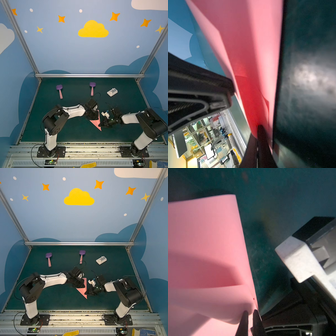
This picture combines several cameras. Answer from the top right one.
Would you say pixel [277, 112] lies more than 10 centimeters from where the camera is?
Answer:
No.
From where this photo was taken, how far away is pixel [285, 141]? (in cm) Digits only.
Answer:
6.5
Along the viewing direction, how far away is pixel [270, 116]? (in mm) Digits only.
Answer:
68
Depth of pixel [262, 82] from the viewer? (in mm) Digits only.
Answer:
61
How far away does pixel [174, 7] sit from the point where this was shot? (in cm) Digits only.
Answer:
46.9
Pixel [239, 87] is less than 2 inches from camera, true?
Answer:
No.
